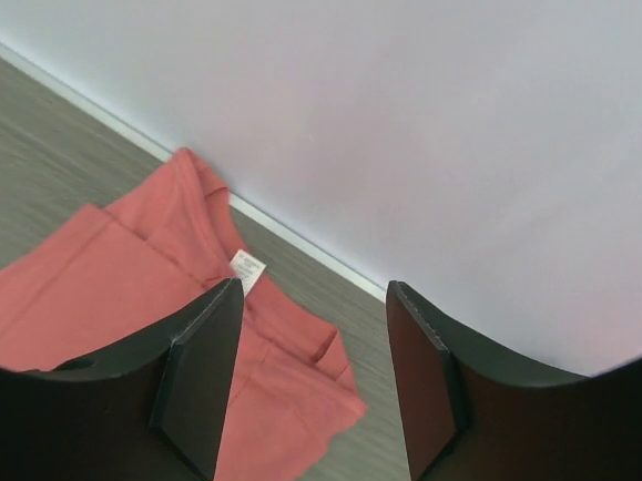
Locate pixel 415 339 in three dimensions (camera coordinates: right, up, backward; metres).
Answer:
(0.023, -0.024, -0.105)

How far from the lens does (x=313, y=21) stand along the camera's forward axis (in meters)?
0.218

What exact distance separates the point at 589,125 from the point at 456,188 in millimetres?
81

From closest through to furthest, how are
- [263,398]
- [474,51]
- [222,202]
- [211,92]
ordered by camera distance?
[474,51] < [211,92] < [263,398] < [222,202]

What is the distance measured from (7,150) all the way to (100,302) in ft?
0.439

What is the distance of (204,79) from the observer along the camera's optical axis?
0.923 feet

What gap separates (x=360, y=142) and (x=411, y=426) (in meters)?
0.193

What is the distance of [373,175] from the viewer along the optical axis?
0.943 feet

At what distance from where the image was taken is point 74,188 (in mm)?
322

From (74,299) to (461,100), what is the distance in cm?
27.7

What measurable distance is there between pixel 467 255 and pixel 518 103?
0.128 m

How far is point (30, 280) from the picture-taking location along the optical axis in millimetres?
290

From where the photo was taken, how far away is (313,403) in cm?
32.8

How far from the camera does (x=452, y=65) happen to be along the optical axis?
208 mm

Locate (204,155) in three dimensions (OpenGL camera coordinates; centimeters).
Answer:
(-9.5, 6.9, -35.3)

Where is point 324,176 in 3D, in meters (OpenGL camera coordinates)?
(0.002, 0.045, -0.309)

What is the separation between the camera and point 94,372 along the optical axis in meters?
0.067

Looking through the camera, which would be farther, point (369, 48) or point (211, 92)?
point (211, 92)

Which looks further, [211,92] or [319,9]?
[211,92]

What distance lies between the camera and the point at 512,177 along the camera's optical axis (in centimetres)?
24.5

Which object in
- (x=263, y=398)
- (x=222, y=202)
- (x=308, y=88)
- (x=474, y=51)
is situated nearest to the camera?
(x=474, y=51)

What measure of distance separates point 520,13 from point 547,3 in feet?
0.033

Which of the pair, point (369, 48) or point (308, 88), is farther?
point (308, 88)
